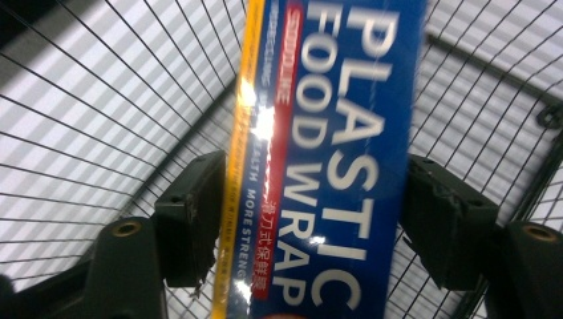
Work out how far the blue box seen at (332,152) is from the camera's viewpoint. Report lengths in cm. Around 8.2 centimeters
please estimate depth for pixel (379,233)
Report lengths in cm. Around 8.0 centimeters
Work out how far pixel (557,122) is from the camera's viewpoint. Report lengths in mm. Around 185 millimeters
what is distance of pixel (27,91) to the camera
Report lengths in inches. Around 4.2 inches
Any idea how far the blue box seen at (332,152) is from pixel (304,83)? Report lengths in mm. Around 21 millimeters
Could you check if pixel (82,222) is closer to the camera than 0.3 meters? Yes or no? Yes
